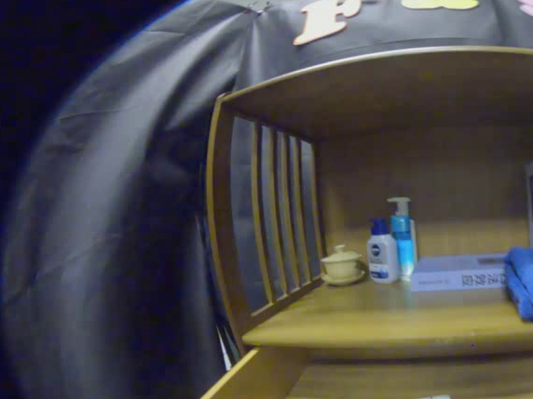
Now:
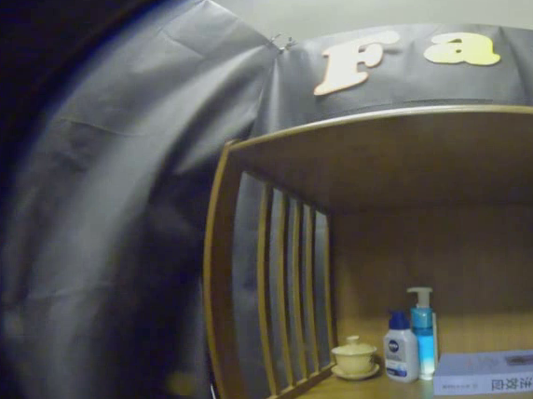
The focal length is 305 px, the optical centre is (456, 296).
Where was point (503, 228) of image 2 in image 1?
[476, 145]
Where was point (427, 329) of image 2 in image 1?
[405, 234]
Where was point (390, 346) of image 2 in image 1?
[373, 250]
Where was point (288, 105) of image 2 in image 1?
[269, 56]
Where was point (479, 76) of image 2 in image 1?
[456, 19]
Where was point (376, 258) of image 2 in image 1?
[359, 177]
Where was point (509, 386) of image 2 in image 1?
[478, 282]
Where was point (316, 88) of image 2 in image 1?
[295, 39]
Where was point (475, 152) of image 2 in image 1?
[440, 79]
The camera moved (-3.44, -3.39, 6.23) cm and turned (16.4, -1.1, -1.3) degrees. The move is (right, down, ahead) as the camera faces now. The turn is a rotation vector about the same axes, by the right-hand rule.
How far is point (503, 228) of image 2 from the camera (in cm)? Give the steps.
Same point in image 1: (476, 145)
Lens distortion: too large to triangulate
Depth ≈ 61.0 cm
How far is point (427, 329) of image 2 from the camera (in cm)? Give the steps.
Same point in image 1: (405, 234)
Lens distortion: too large to triangulate
Depth ≈ 52.5 cm
